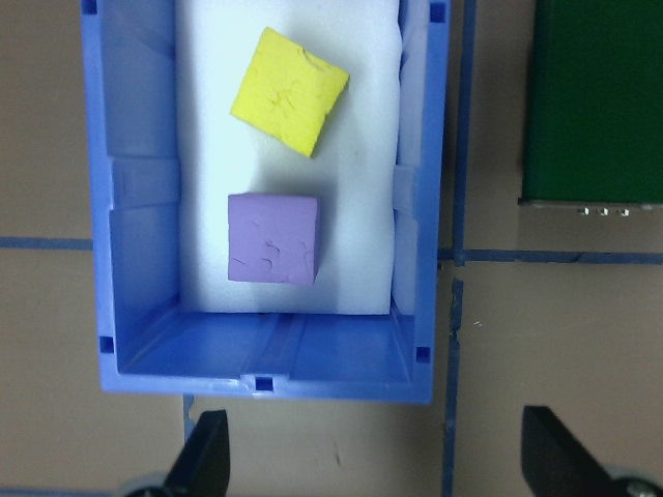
To grasp the yellow block at (288,90), the gripper must open about fifty-nine millimetres.
In reality, the purple block at (274,237) is sixty millimetres wide.
The purple block at (274,237) lies at roughly three hundred twenty-three millimetres from the camera.
